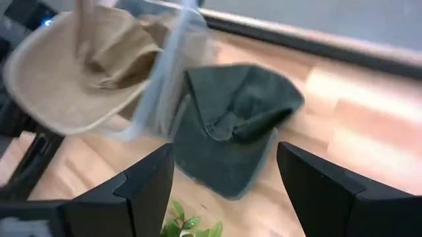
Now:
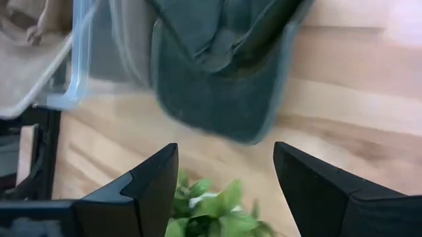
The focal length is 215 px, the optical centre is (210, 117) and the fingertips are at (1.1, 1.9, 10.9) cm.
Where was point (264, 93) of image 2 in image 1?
[250, 165]
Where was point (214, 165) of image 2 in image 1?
[198, 210]
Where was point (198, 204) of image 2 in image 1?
[190, 233]
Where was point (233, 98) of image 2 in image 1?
[226, 163]
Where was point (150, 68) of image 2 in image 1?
[173, 123]
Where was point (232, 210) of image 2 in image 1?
out of view
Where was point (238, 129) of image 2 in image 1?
[225, 186]
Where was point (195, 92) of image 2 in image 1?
[200, 149]
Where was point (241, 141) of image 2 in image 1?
[223, 195]
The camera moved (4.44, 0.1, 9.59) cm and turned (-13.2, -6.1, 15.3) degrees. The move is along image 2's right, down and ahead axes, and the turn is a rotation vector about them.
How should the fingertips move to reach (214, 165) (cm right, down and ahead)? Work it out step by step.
In image 1: (198, 210)
Lens distortion: small
With the camera's turn undone = (198, 210) rotated by (13.2, 6.1, -15.3) degrees = (238, 153)
Shift in x = 238 − 214 = 24 px
Pixels from centre = 238 − 210 = 28 px
Depth = (focal length × move right − pixels from centre × move ahead) ÷ shift = (215 × 4.44 − 28 × 9.59) ÷ 24 = (954.6 − 268.52) ÷ 24 = 686.08 ÷ 24 = 28.6 cm
Right of the camera = (x − centre x) × depth ÷ focal length = (214 − 210) × 28.6 ÷ 215 = 0.5 cm
Down from the camera = (y − centre y) × depth ÷ focal length = (165 − 117) × 28.6 ÷ 215 = 6.4 cm
Offset = (right, down, depth) − fingertips = (0.5, 6.4, 28.6) − (1.1, 1.9, 10.9) = (-0.6, 4.5, 17.7) cm
Would closing now pinch that exact spot? no
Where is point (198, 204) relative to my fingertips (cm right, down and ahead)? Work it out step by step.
In image 1: (190, 233)
Lens distortion: small
With the camera's turn undone = (190, 233) rotated by (13.2, 6.1, -15.3) degrees = (236, 174)
Shift in x = 236 − 198 = 38 px
Pixels from centre = 236 − 210 = 26 px
Depth = (focal length × move right − pixels from centre × move ahead) ÷ shift = (215 × 4.44 − 26 × 9.59) ÷ 38 = (954.6 − 249.34) ÷ 38 = 705.26 ÷ 38 = 18.6 cm
Right of the camera = (x − centre x) × depth ÷ focal length = (198 − 210) × 18.6 ÷ 215 = -1.0 cm
Down from the camera = (y − centre y) × depth ÷ focal length = (204 − 117) × 18.6 ÷ 215 = 7.5 cm
Offset = (right, down, depth) − fingertips = (-1.0, 7.5, 18.6) − (1.1, 1.9, 10.9) = (-2.1, 5.6, 7.7) cm
Would closing now pinch that exact spot? no
